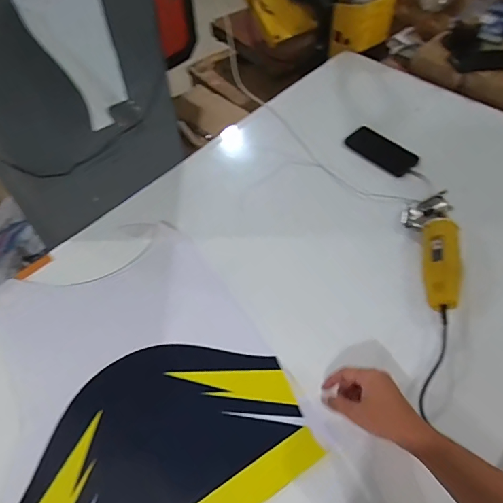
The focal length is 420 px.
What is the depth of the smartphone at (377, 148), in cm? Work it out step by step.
Opposite edges: (350, 134), (411, 169)
True size across the view ~ 16.3 cm
Size in the image = sqrt((411 - 350)**2 + (169 - 134)**2) = 70 px
Distance = focal length * true size / size in the image = 420 * 16.3 / 70 = 97.8 cm
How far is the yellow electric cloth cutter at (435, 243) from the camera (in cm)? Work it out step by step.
Opposite edges: (421, 200), (456, 307)
True size across the view ~ 20.4 cm
Size in the image = sqrt((456 - 421)**2 + (307 - 200)**2) = 113 px
Distance = focal length * true size / size in the image = 420 * 20.4 / 113 = 75.8 cm
